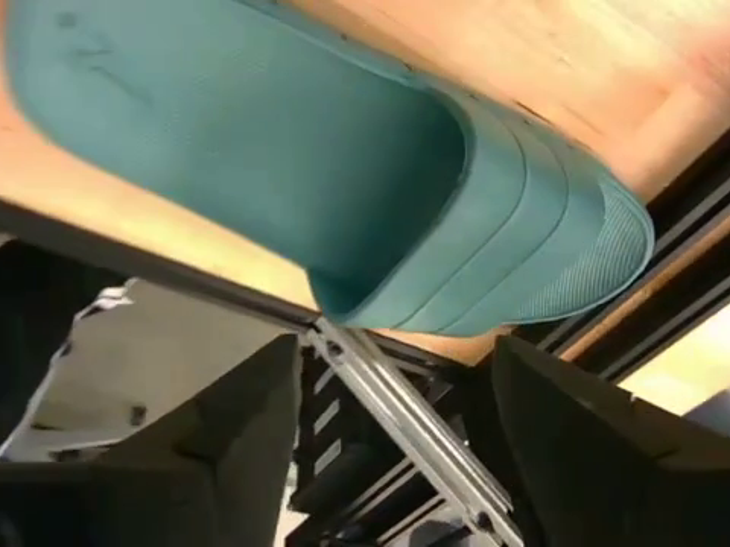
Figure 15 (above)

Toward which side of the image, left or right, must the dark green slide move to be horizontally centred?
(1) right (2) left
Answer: (1) right
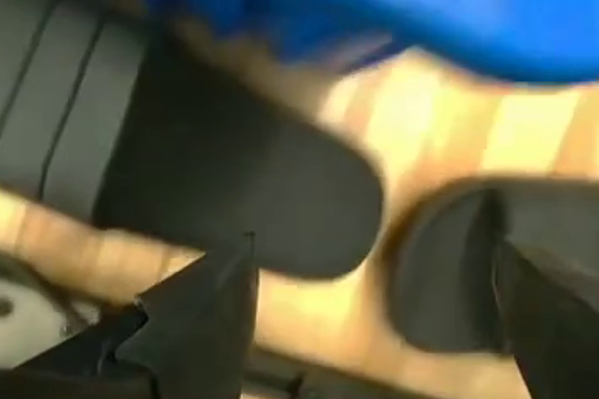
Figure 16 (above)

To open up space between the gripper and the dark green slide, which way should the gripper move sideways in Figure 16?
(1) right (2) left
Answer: (1) right
